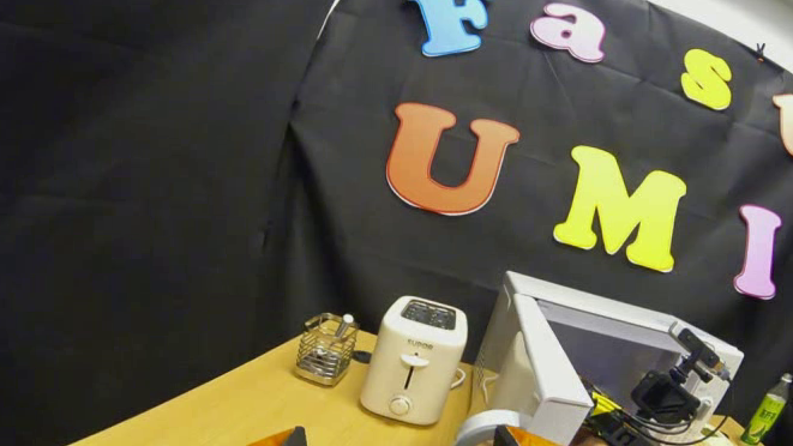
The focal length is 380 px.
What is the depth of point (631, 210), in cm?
82.5
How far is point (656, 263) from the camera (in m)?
0.823
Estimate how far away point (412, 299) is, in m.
0.620
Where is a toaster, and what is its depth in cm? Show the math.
Position in the image: (421, 339)
Endpoints: (374, 349), (455, 372)
Size in pixels = √((455 − 374)² + (372 − 349)²) = 84 px
Actual size ≈ 10.6 cm
Depth = focal length × actual size / size in pixels = 380 × 10.6 / 84 = 48.0 cm
